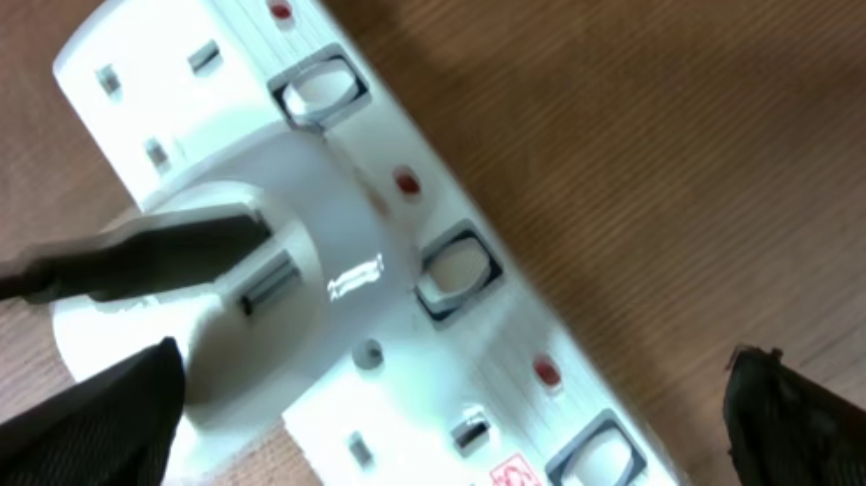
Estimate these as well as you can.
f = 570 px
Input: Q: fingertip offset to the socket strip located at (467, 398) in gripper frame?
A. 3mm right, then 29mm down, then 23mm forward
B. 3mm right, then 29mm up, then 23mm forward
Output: A. 3mm right, then 29mm down, then 23mm forward
